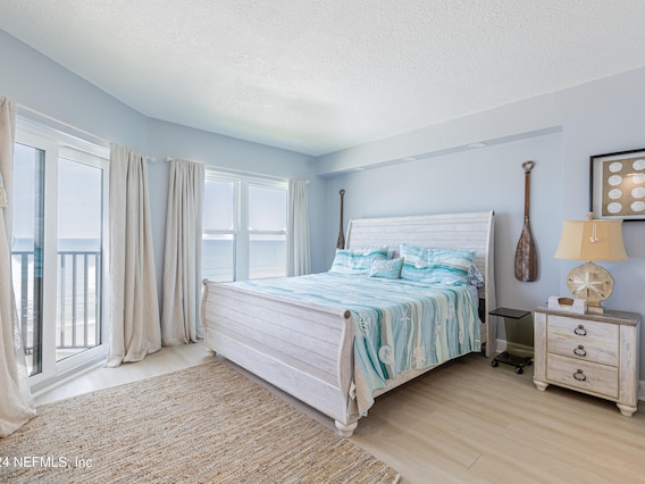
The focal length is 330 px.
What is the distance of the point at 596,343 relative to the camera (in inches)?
94.3

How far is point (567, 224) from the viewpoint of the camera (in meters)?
2.55

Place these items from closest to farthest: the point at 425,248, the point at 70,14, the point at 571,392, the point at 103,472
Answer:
1. the point at 103,472
2. the point at 70,14
3. the point at 571,392
4. the point at 425,248

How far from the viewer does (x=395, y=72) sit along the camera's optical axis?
2692mm

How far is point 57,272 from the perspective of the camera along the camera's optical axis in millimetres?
2871

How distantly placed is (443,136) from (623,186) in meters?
1.77

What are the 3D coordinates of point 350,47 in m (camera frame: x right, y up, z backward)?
(0.20, 1.38, -2.35)

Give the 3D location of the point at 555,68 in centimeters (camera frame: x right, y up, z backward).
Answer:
(186, 138, -259)

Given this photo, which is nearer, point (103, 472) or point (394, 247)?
point (103, 472)

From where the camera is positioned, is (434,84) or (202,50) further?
(434,84)

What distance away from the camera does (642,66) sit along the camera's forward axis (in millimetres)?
2509

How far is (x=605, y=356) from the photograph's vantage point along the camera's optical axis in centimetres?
235

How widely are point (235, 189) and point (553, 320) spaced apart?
4002mm

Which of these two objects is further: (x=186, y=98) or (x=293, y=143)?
(x=293, y=143)

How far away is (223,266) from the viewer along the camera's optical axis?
15.1 feet

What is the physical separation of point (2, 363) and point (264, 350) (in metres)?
1.63

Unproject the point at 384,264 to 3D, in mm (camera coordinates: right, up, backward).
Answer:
(733, -263, -3885)

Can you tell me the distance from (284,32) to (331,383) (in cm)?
232

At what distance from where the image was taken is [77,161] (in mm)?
3136

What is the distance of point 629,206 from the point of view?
2.55 m

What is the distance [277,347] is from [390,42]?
2.37 metres

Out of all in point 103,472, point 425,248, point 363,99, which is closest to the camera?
point 103,472

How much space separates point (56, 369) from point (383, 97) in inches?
149
